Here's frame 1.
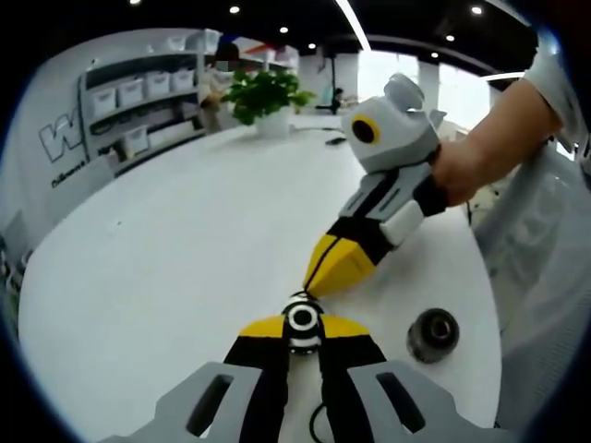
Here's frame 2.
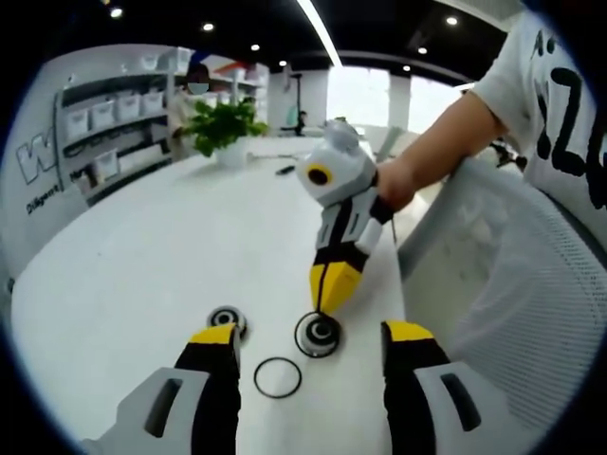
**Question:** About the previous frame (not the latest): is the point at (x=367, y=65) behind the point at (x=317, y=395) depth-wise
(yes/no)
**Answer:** yes

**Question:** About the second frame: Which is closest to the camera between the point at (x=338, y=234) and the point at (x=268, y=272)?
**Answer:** the point at (x=338, y=234)

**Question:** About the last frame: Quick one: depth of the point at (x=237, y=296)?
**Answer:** 23.2 centimetres

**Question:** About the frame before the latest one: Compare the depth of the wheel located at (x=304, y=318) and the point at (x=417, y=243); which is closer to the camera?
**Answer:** the wheel located at (x=304, y=318)

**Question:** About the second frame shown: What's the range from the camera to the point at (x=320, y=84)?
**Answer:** 402.1 centimetres

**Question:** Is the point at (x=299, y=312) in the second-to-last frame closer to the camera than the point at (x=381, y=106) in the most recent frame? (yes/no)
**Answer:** yes

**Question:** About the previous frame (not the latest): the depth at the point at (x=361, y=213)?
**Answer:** 16.1 centimetres

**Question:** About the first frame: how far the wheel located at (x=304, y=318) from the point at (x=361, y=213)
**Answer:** 9.7 centimetres

